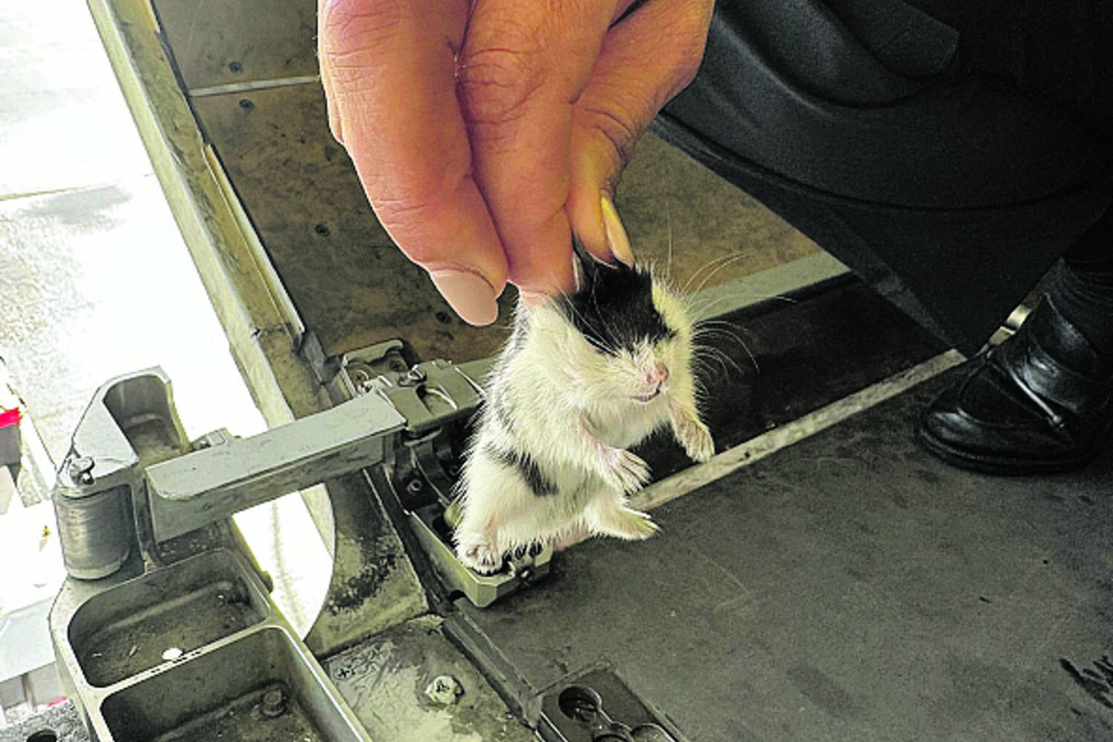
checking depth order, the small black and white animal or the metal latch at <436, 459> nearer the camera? small black and white animal
